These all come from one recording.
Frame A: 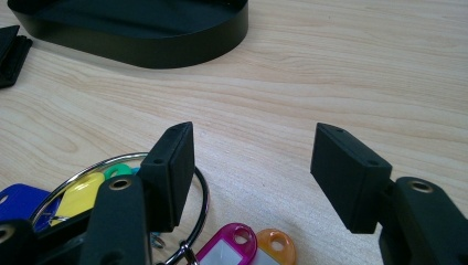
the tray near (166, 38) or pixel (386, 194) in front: Pixel (386, 194)
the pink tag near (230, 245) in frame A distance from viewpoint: 4.4 inches
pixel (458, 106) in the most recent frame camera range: 6.6 inches
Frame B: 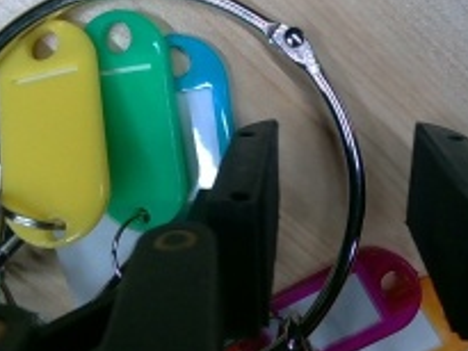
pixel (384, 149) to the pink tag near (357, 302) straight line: 1.5 inches
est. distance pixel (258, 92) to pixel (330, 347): 2.6 inches
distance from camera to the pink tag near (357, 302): 4.7 inches
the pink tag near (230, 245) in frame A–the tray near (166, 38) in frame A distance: 6.4 inches
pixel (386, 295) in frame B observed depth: 4.6 inches
